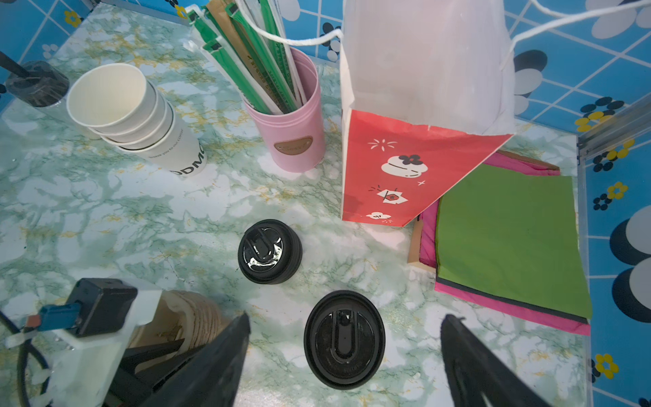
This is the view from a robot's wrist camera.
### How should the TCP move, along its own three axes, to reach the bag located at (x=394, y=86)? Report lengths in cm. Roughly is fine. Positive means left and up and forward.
(-9, 7, 37)

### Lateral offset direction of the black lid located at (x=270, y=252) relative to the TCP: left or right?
left

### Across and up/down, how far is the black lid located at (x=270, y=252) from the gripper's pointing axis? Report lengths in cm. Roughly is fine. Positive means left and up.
(10, -12)

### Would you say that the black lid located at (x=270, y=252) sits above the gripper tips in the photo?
Yes.

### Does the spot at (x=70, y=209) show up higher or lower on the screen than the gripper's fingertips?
Higher.

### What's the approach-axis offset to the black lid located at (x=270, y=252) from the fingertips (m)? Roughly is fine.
0.20

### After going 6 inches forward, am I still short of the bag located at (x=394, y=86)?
Yes.

